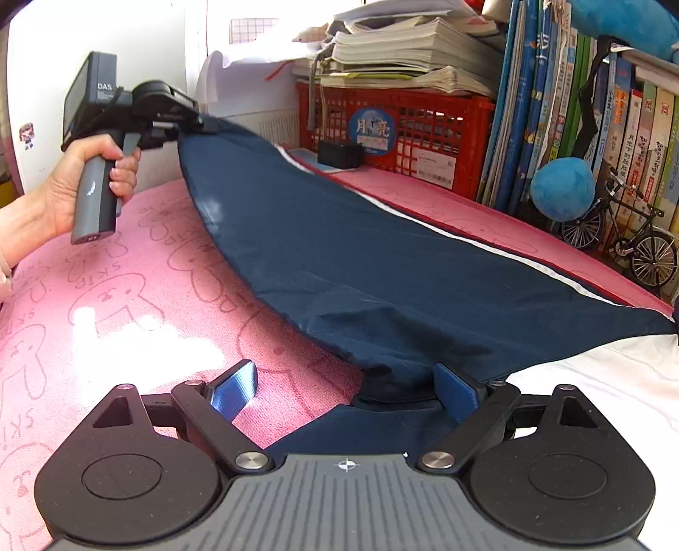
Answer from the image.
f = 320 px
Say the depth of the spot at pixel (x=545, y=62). 22.3 cm.
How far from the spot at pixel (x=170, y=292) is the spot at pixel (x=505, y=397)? 22.5 cm.
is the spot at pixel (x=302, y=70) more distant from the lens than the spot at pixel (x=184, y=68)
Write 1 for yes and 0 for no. 1
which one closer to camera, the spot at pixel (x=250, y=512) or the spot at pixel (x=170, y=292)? The spot at pixel (x=250, y=512).
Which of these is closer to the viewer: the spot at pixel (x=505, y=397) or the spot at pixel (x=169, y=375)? The spot at pixel (x=505, y=397).
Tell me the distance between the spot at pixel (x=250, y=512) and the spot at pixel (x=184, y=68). 56.0 cm.
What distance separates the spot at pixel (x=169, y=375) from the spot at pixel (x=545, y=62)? 43.6 cm.
